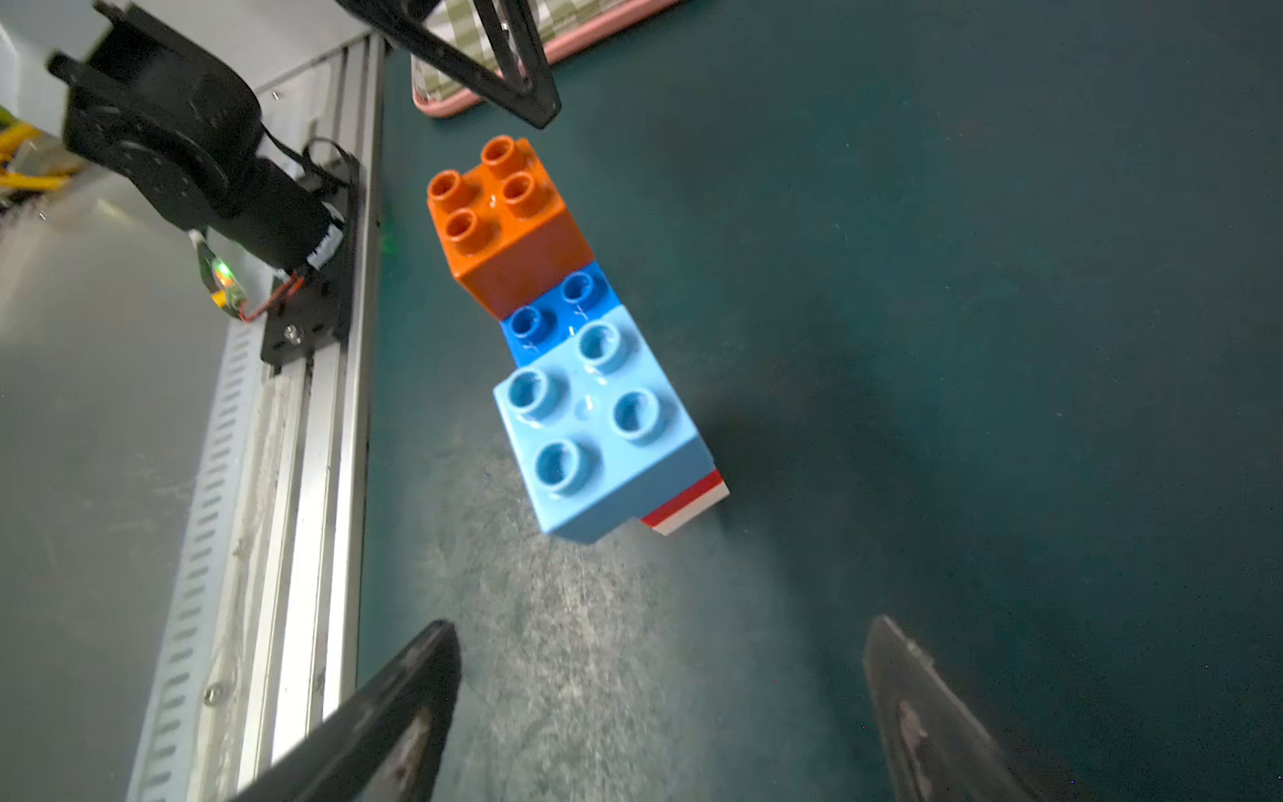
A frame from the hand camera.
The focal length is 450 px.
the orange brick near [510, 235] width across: 3.3 centimetres
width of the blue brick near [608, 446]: 3.5 centimetres
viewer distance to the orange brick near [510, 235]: 11.5 centimetres
